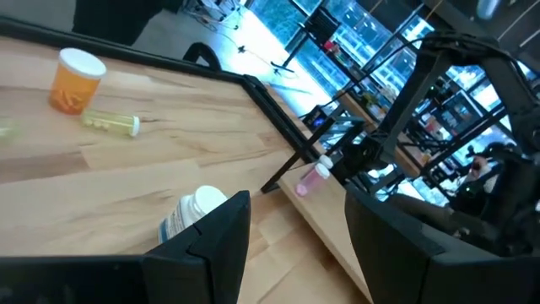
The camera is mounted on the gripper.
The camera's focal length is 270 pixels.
To move the orange vial located at (81, 70) to the centre of the picture, should it be slid right or left?
A. left
B. right
Answer:
B
Taking the gripper as zero, is the yellow vial located at (107, 122)'s sideways error toward the camera's right or left?
A. right
B. left
Answer:
B
If x were measured rightward from the left edge, which of the orange vial located at (81, 70) and the image centre would have the higher x, the centre or the object?
A. the centre
B. the object
Answer:
A
If the photo is rotated 90 degrees clockwise, which ends up farther right: the yellow vial located at (107, 122) or the orange vial located at (81, 70)?
A. the yellow vial
B. the orange vial
Answer:
B
If the gripper's shell got scuffed by the yellow vial located at (107, 122), which side, left or right in the camera's view, would the scuff least likely be on?
A. left
B. right
Answer:
B
